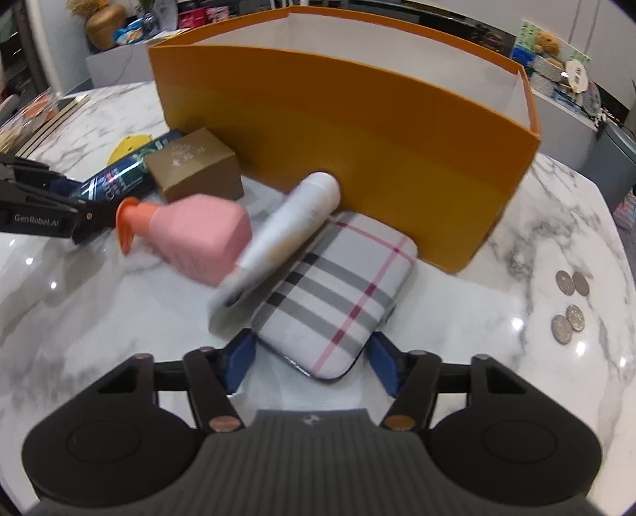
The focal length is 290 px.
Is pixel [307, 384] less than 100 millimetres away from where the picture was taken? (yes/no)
no
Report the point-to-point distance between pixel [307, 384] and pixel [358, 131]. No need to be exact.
138 millimetres
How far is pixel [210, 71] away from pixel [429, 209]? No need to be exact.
172 millimetres
